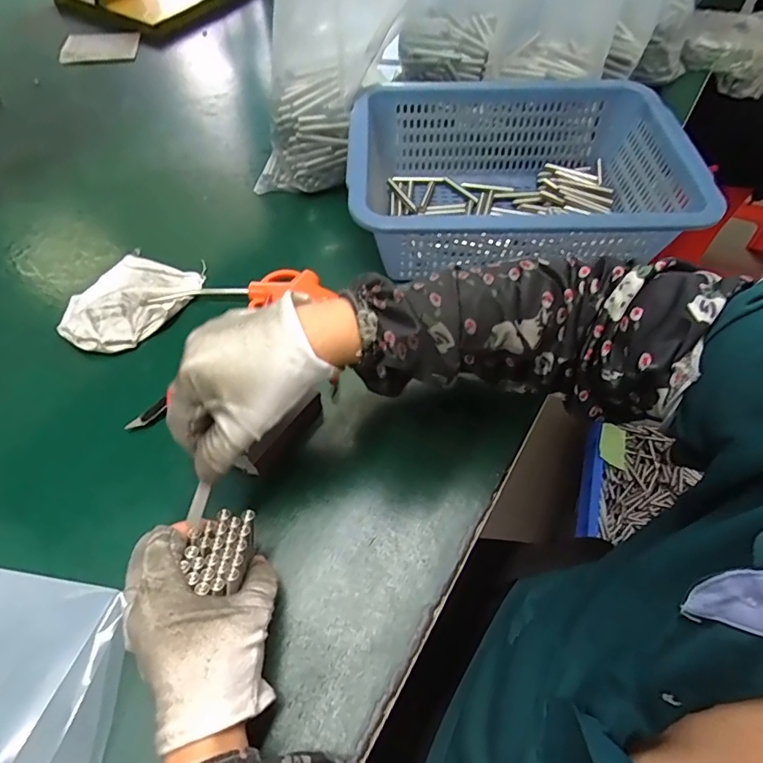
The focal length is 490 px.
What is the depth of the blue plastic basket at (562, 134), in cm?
46.4
